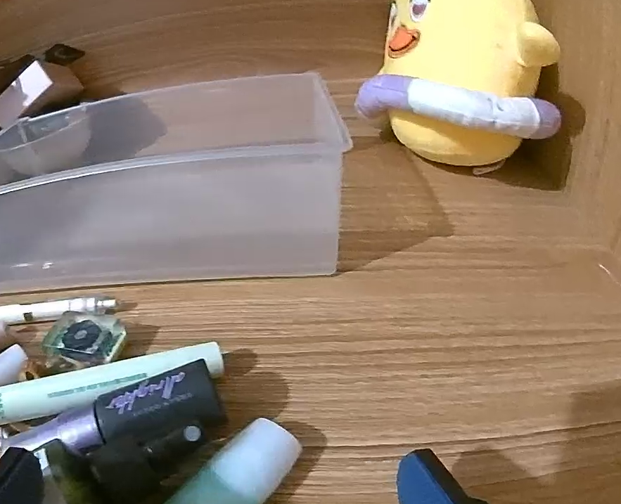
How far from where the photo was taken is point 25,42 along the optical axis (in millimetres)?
358

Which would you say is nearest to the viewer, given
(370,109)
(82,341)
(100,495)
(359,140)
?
(100,495)

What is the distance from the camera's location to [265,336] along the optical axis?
194 mm

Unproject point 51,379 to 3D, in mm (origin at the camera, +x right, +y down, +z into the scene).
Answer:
(-99, 47, 141)

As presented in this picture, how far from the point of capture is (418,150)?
1.075 ft

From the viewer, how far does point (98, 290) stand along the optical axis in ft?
0.74

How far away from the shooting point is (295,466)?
0.460ft

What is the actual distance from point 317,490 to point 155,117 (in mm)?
294

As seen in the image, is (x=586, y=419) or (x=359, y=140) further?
(x=359, y=140)

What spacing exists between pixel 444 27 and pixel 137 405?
295 mm

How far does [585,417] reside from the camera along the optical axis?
0.500ft

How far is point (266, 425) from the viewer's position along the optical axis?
13.8 cm

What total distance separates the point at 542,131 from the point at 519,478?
22.4 cm

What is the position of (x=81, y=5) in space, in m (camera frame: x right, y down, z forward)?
(-0.210, -0.266, 0.350)

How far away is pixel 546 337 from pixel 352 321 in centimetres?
10.0

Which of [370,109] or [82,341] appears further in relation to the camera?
[370,109]

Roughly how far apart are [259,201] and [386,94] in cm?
14.8

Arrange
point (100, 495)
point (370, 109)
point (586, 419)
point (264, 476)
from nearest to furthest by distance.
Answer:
point (100, 495) → point (264, 476) → point (586, 419) → point (370, 109)

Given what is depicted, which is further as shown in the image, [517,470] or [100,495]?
[517,470]

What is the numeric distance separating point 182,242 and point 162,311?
0.04 meters

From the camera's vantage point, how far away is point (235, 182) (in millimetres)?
192

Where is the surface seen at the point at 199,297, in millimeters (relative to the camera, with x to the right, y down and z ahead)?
(-57, 23, 218)

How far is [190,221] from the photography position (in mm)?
203
